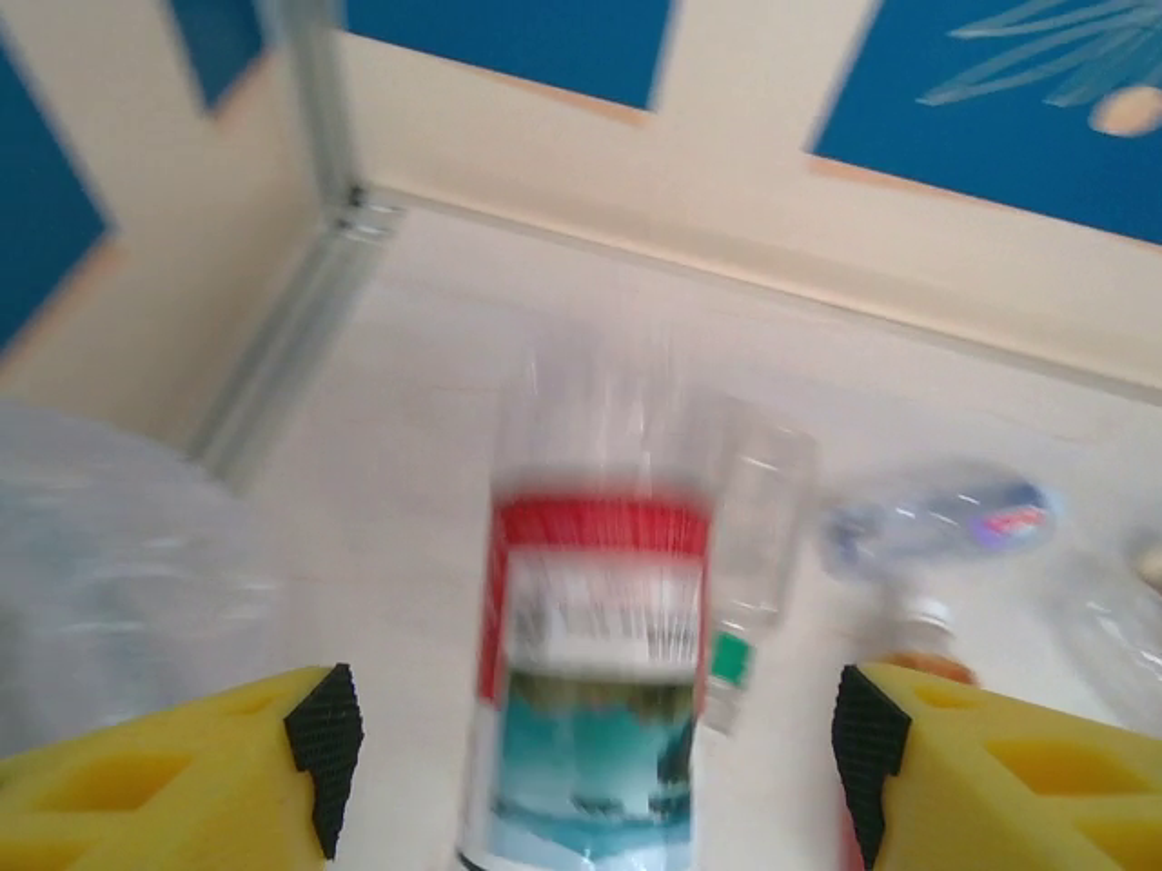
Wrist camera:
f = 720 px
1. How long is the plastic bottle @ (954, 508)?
156 millimeters
